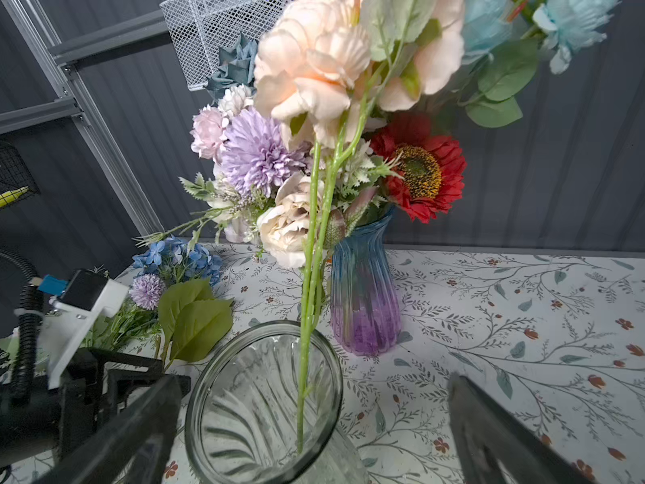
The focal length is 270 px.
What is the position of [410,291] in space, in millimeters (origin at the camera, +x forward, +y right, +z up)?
(490, 156, -82)

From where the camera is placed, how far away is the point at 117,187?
73.9cm

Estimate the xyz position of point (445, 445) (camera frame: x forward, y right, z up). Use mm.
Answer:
(312, 137, -212)

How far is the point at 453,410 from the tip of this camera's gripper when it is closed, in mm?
50

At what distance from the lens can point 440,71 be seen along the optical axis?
155mm

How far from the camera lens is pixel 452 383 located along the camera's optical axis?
0.327 ft

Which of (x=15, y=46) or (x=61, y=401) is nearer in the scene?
(x=61, y=401)

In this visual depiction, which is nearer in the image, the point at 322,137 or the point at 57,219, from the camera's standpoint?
the point at 322,137

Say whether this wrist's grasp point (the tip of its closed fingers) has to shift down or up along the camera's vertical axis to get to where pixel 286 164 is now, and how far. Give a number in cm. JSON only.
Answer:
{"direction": "up", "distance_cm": 9.9}

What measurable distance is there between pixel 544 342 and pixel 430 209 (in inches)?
12.07

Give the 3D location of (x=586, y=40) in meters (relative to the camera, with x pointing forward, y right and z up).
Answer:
(0.195, 0.187, 0.134)

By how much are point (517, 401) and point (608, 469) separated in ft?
0.256

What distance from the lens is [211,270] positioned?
1.973 feet

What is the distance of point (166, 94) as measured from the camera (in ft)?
1.900

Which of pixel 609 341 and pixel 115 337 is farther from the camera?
pixel 115 337

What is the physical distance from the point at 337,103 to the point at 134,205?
854 mm

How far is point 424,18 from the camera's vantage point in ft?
0.442

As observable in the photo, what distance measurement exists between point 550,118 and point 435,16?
1.336 feet

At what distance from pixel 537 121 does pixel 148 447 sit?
1.863 ft

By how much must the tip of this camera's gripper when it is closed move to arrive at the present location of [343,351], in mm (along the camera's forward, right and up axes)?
(330, 35, -110)

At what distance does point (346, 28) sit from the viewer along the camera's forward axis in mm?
122

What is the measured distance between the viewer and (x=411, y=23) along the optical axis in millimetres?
136

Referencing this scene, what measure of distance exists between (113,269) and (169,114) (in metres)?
0.444

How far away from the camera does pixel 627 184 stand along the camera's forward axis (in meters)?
0.443

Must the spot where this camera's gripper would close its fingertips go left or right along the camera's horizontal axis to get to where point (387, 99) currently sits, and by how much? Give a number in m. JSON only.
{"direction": "right", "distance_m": 0.044}

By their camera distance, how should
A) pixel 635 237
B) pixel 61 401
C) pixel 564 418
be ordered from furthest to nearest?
pixel 635 237
pixel 564 418
pixel 61 401

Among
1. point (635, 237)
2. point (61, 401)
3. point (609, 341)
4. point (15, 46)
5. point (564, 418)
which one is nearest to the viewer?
point (61, 401)
